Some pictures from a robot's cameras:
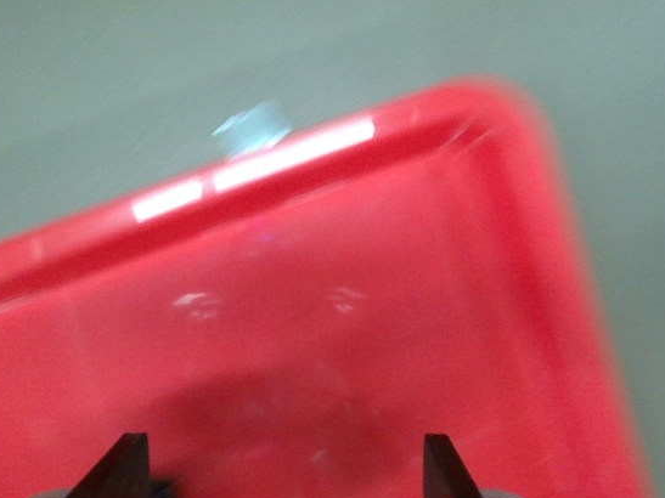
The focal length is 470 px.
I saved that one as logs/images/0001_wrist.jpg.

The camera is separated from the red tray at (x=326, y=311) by 22.2 centimetres.
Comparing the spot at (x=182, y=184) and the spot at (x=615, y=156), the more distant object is the spot at (x=615, y=156).
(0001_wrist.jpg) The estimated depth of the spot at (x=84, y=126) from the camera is 20.4 centimetres.
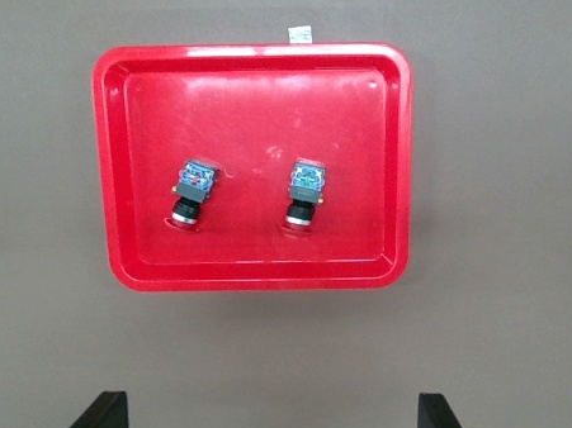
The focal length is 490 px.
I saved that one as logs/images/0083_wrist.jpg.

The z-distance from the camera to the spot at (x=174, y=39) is 53.0 centimetres.
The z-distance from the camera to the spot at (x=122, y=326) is 59.3 centimetres.
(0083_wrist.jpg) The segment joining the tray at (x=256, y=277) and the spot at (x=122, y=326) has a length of 17.9 centimetres.
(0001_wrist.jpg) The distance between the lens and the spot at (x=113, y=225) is 18.8 centimetres.
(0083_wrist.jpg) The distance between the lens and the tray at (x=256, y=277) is 55.4 centimetres.
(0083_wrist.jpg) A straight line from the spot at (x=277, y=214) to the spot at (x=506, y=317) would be 30.2 centimetres long.
